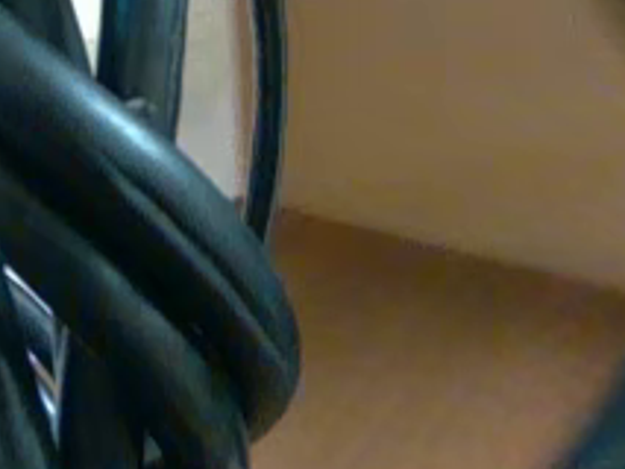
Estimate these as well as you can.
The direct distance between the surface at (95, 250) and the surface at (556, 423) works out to 736 mm.
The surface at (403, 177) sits 981 mm from the camera.
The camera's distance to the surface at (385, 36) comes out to 924 mm.
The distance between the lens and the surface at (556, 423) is 763 mm.
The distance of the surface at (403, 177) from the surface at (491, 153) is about 94 mm.
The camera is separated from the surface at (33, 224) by 65 mm.
